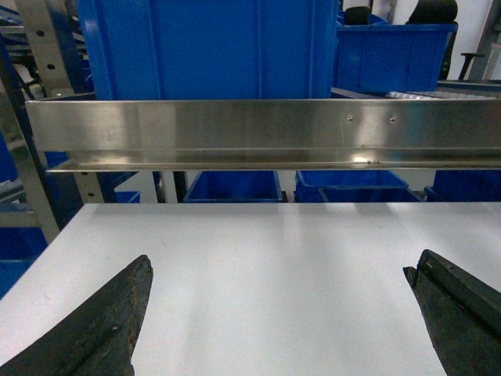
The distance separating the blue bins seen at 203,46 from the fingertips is 38.2 centimetres.
